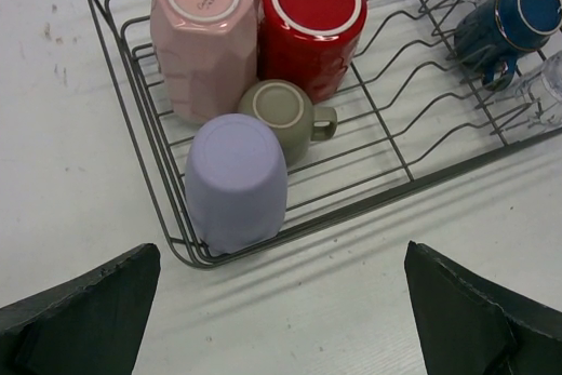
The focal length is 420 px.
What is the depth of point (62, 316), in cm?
9.0
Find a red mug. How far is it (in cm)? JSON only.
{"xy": [312, 2], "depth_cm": 31.9}
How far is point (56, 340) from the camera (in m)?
0.088
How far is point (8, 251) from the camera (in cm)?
33.7
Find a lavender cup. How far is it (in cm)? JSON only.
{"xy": [236, 175], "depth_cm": 24.5}
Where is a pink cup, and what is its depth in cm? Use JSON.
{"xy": [202, 5], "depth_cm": 27.3}
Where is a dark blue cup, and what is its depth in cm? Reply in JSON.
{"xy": [512, 26], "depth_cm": 36.3}
